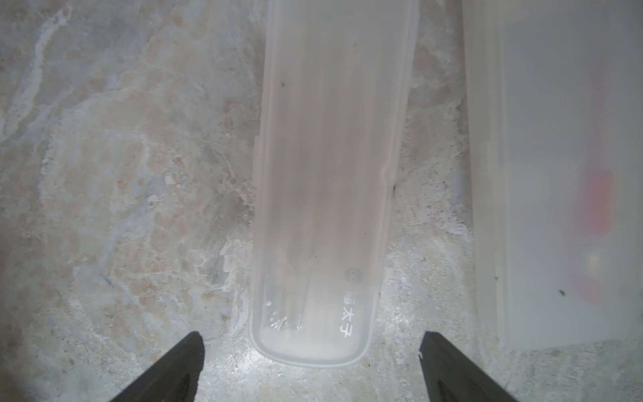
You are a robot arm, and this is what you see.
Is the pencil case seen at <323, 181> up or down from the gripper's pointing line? For pointing at the pencil case seen at <323, 181>, the required vertical shift in the gripper's own frame is up.
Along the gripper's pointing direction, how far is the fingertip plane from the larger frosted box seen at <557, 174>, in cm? Still 5.7 centimeters.
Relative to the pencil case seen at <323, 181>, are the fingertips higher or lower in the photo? In the photo, the fingertips appear lower than the pencil case seen at <323, 181>.
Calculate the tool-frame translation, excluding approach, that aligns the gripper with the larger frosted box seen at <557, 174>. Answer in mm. Move the gripper 133 millimeters to the right and 49 millimeters up.
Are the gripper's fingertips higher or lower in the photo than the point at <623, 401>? In the photo, the gripper's fingertips appear higher than the point at <623, 401>.
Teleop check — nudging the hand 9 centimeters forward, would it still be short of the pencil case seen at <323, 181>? no
